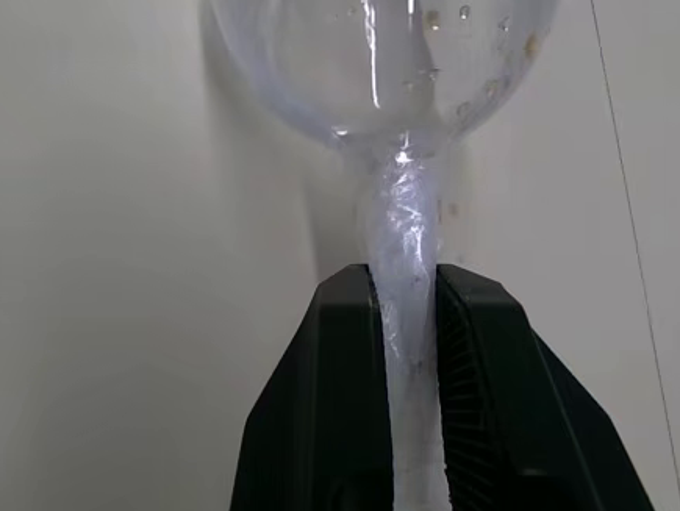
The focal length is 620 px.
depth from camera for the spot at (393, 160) 3.9 inches or so.
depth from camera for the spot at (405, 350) 3.4 inches or so.
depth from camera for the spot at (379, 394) 2.5 inches or so.
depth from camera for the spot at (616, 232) 9.4 inches or so.
